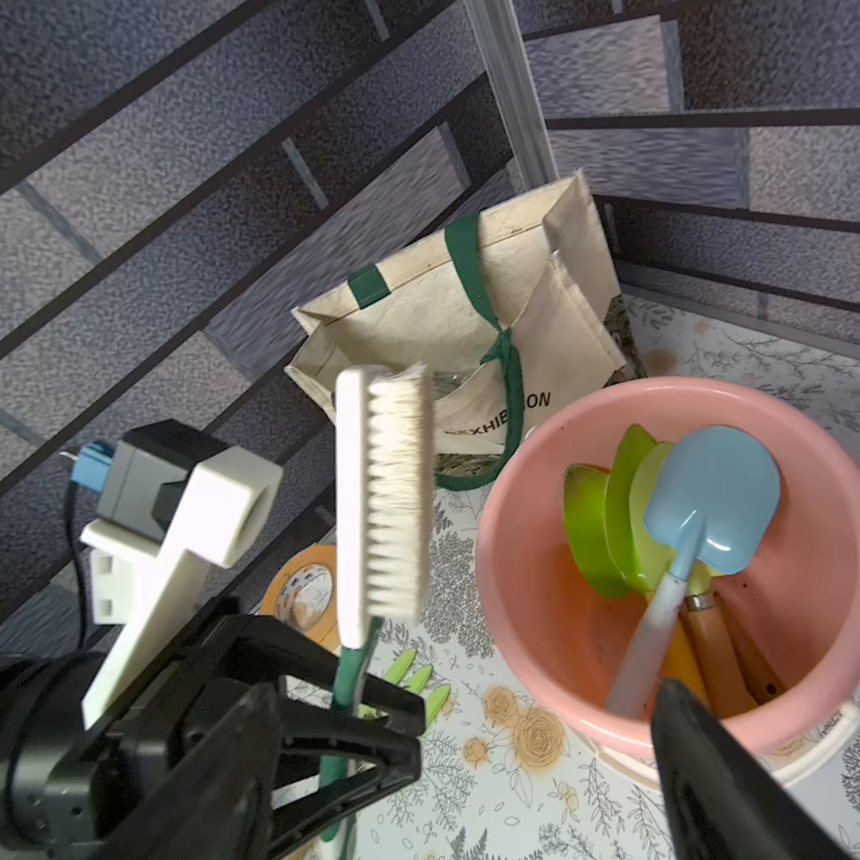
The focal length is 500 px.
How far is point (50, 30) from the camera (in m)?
0.375
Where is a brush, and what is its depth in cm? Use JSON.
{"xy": [384, 503], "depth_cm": 16.4}
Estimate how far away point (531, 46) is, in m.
0.577
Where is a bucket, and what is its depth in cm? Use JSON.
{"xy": [820, 563], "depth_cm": 29.1}
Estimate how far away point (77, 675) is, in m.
0.184
